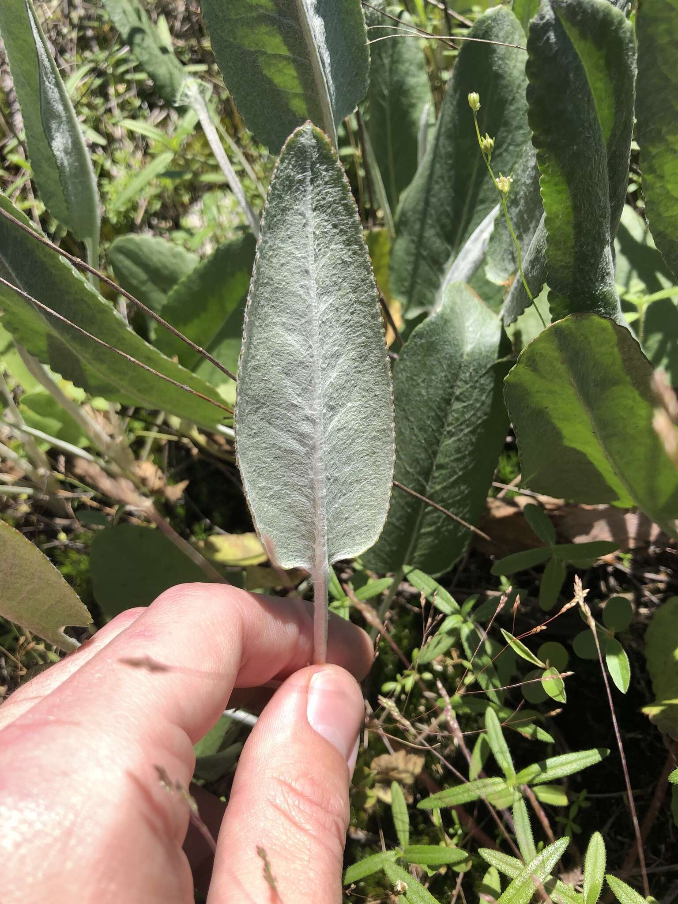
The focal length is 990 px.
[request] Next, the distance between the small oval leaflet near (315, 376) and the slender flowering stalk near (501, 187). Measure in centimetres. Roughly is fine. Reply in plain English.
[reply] About 6cm apart.
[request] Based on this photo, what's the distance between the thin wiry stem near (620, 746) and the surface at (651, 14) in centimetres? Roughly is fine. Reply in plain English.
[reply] I'd say 14cm.
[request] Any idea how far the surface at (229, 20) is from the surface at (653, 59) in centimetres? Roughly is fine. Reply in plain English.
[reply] Around 9cm.
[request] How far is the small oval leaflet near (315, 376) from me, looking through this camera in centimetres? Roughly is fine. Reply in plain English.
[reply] The depth is 20cm.
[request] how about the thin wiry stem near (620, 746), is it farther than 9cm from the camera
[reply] Yep
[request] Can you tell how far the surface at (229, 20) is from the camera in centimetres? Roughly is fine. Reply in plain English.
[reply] The surface at (229, 20) sits about 22cm away.
